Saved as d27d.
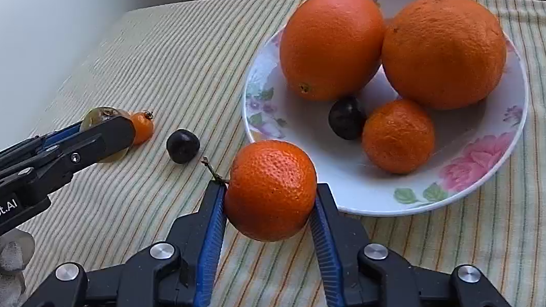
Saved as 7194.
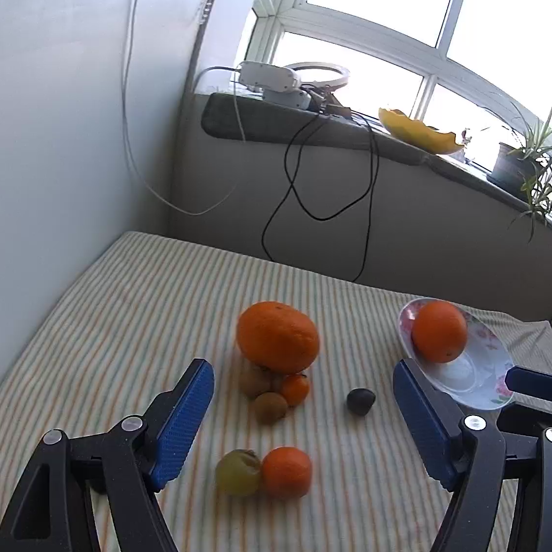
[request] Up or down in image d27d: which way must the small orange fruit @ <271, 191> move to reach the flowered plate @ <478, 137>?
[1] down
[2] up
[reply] 2
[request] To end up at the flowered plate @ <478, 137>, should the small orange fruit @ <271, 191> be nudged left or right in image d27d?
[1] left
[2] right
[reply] 2
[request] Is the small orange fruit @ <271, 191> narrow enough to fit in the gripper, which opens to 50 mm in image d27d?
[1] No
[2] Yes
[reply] 2
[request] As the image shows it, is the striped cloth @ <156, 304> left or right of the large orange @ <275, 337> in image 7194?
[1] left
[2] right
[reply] 1
